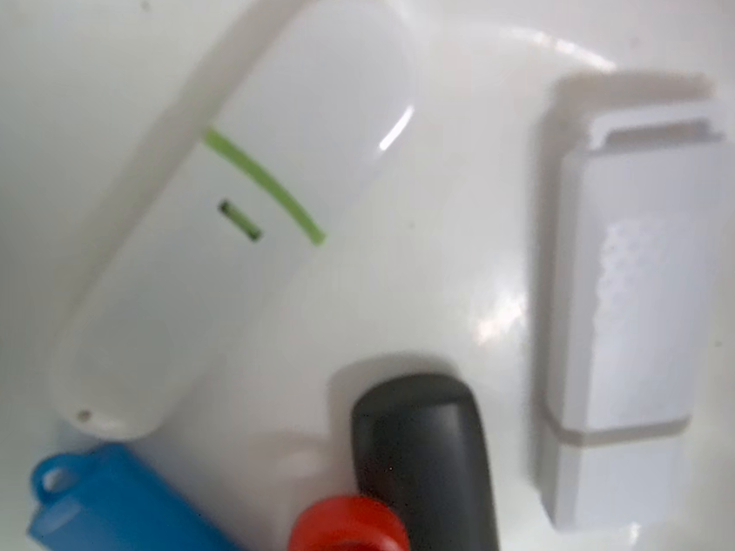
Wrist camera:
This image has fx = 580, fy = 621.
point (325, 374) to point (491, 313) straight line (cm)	2.5
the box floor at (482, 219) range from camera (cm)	7.6
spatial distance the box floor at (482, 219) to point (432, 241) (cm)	0.7
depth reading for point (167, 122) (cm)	6.9
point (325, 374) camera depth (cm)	8.4
